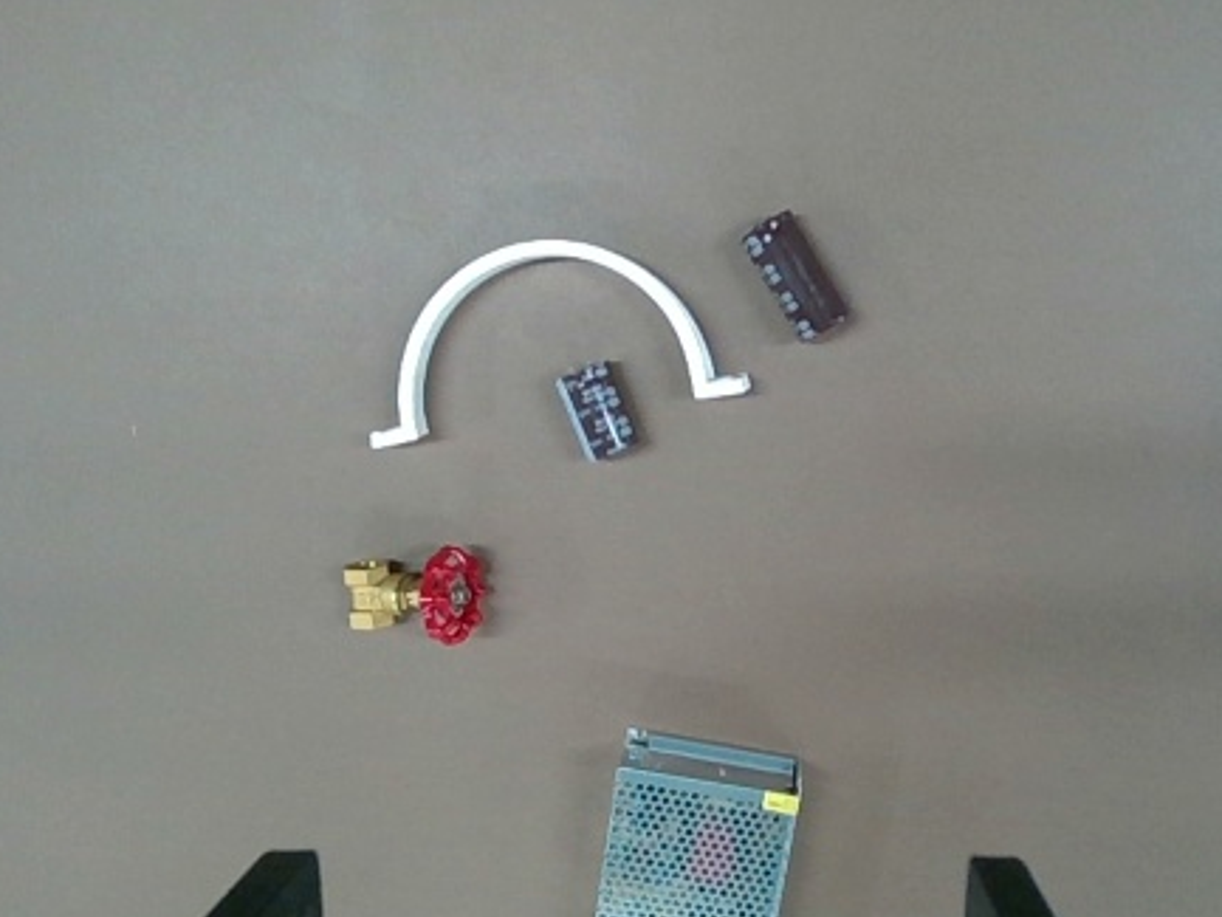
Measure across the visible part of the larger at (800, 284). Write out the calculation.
Physical size ≈ 6.3 cm
Edges: (763, 222), (828, 331)
Size in pixels = √((828 − 763)² + (331 − 222)²) = 127 px
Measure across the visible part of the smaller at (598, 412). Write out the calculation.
Physical size ≈ 4.9 cm
Edges: (581, 370), (617, 458)
Size in pixels = √((617 − 581)² + (458 − 370)²) = 95 px
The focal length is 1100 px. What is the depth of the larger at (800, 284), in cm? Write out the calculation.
Depth = focal length × physical size / size in pixels = 1100 × 6.3 / 127 = 54.6 cm
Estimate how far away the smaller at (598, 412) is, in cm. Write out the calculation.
Depth = focal length × physical size / size in pixels = 1100 × 4.9 / 95 = 56.7 cm
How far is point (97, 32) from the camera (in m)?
0.564
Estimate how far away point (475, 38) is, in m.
0.555
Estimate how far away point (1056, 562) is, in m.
0.588
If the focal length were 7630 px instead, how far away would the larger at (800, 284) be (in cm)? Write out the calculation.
Depth = focal length × physical size / size in pixels = 7630 × 6.3 / 127 = 378.5 cm
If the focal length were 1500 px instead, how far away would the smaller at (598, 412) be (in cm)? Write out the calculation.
Depth = focal length × physical size / size in pixels = 1500 × 4.9 / 95 = 77.4 cm
